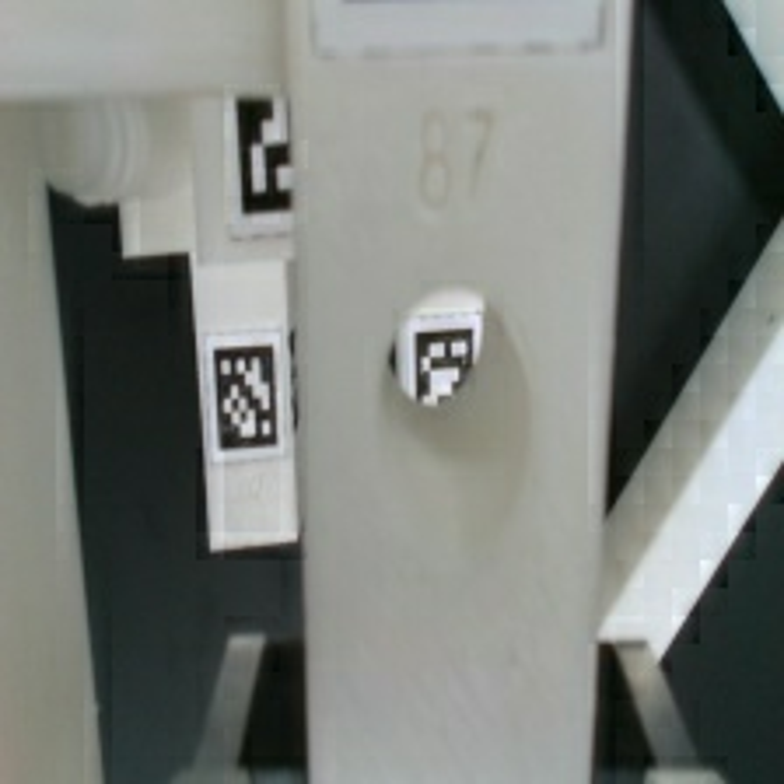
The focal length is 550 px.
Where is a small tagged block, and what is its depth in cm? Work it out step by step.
Location: (246, 372)
Opposite edges: (206, 397), (283, 394)
Size in the image = sqrt((283 - 206)^2 + (397 - 394)^2) = 77 px
Real size ≈ 2.6 cm
Depth = focal length * real size / size in the image = 550 * 2.6 / 77 = 18.6 cm
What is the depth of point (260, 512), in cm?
19.2
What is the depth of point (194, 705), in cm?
23.3
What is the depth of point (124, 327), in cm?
21.5
